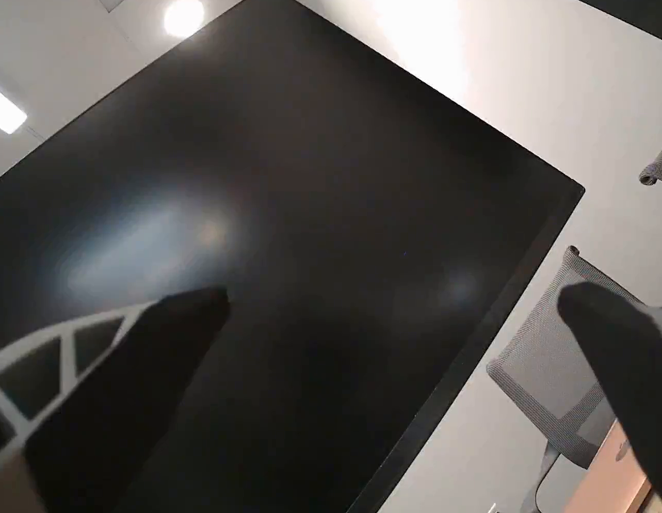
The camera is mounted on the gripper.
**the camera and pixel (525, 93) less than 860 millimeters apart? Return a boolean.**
false

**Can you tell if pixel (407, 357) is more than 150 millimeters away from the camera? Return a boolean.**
true

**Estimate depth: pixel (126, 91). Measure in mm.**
The camera is 416 millimeters from pixel (126, 91).

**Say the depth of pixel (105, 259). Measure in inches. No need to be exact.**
Roughly 14 inches.

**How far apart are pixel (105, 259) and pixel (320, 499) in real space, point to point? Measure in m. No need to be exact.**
Around 0.21 meters.

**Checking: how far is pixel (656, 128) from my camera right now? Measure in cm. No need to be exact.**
About 159 centimeters from the camera.

